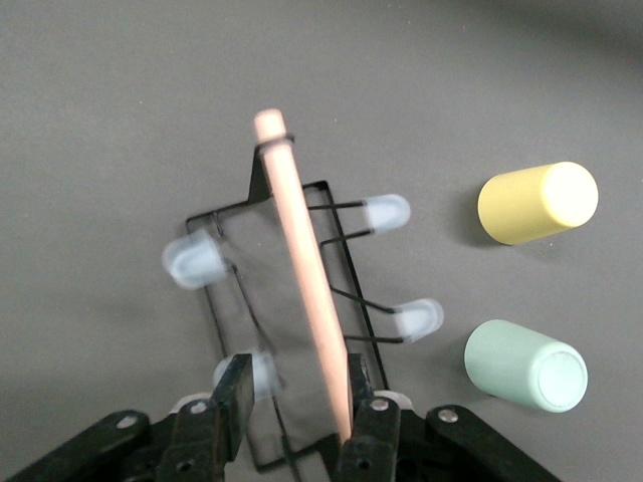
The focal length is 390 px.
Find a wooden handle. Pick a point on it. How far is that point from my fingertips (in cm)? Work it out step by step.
Where the fingertips would meet: at (300, 392), depth: about 16.4 cm
Wooden handle: at (306, 281), depth: about 18.0 cm
Forward = object depth - fingertip depth = 18.0 - 16.4 = 1.6 cm
Right of the fingertips: about 0.2 cm
Down from the fingertips: about -4.5 cm
Total distance = sqrt(forward^2 + right^2 + down^2) = sqrt(1.6^2 + 0.2^2 + (-4.5)^2) = 4.8 cm
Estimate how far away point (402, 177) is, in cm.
39.2
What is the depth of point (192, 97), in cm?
35.5
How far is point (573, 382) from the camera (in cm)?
32.1
